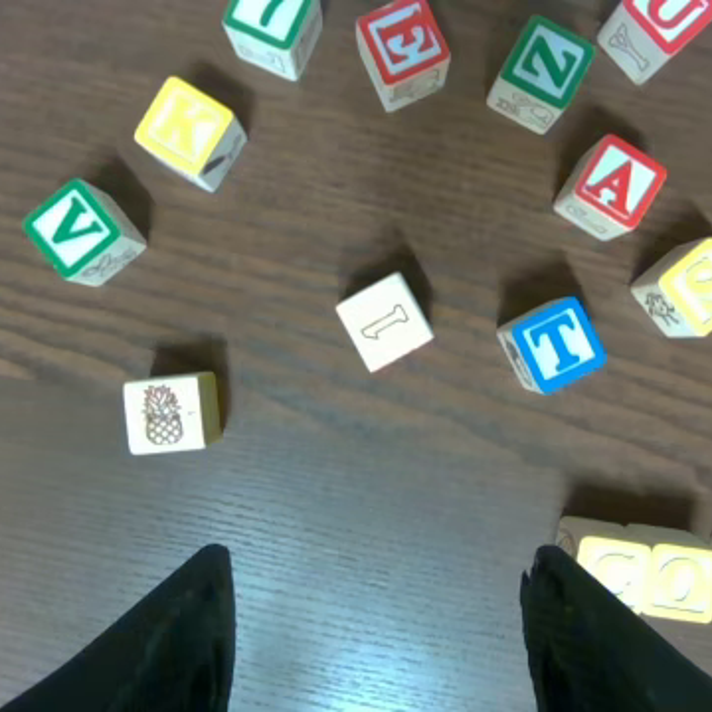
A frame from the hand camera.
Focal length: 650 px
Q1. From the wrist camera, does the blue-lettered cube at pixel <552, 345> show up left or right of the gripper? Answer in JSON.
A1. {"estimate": "right"}

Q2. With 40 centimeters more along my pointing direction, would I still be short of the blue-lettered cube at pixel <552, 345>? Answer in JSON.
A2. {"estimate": false}

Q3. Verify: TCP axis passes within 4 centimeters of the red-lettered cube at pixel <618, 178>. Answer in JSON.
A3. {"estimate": false}

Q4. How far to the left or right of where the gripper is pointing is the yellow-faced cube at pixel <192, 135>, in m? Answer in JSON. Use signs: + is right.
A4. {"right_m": -0.071}

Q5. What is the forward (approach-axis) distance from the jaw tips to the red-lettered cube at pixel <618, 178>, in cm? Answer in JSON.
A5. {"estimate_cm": 19.1}

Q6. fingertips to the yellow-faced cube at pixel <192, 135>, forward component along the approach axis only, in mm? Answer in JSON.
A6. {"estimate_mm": 196}

